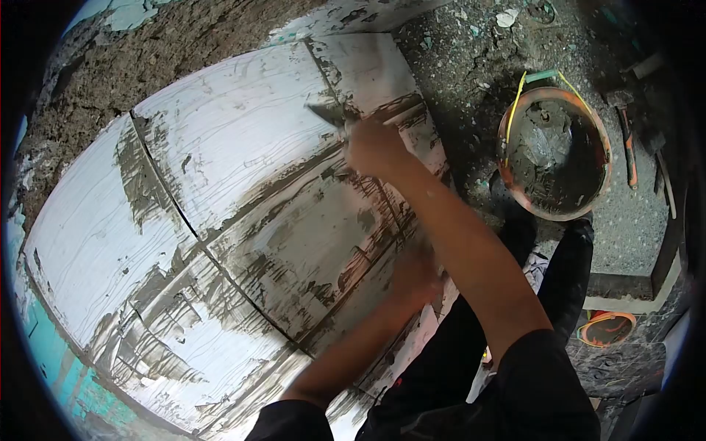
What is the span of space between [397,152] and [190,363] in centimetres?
45.7

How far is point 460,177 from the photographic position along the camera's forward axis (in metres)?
0.725

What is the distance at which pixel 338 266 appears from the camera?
44.1 cm

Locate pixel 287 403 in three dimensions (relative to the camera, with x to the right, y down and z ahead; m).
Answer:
(-0.086, 0.230, 0.212)

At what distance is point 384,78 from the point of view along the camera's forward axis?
1.666 ft

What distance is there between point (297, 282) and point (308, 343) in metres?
0.134

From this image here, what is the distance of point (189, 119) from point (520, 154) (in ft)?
2.393

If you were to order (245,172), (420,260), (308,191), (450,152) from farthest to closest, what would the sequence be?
1. (450,152)
2. (308,191)
3. (420,260)
4. (245,172)

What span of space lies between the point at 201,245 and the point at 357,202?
1.008 ft

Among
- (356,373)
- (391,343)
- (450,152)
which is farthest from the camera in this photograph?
(450,152)

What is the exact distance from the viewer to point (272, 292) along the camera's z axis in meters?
0.353

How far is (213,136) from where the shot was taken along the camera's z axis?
278 mm

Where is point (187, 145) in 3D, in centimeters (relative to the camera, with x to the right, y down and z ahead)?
(-24.5, -11.4, 25.2)

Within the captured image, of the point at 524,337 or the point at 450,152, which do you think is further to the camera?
the point at 450,152

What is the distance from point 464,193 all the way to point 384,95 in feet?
1.501

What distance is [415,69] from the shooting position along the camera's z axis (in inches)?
22.24

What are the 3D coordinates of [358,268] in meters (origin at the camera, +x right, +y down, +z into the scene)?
(0.008, 0.096, 0.472)

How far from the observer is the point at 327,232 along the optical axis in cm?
42.3

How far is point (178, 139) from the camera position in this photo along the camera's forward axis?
240 millimetres

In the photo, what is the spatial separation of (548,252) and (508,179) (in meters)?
0.471

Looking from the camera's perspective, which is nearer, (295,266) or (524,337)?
(524,337)

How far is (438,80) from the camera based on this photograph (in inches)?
21.91
